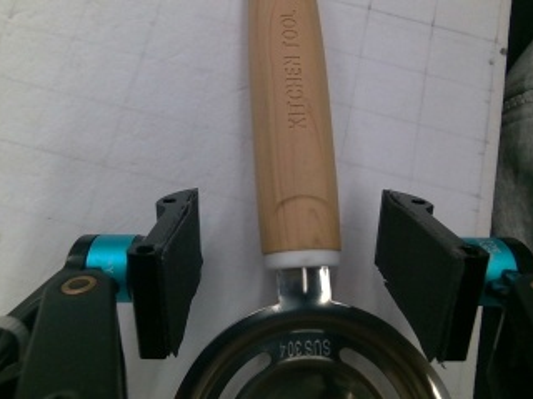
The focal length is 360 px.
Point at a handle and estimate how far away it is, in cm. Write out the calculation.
Pixel: (295, 165)
Edges: (255, 135), (330, 130)
Span in pixels = sqrt((330 - 255)^2 + (135 - 130)^2) = 75 px
Real span: about 2.1 cm
Distance from the camera = focal length * real span / span in pixels = 360 * 2.1 / 75 = 10.1 cm
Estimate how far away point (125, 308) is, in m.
0.092
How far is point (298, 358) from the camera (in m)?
0.093
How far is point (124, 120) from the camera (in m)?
0.116
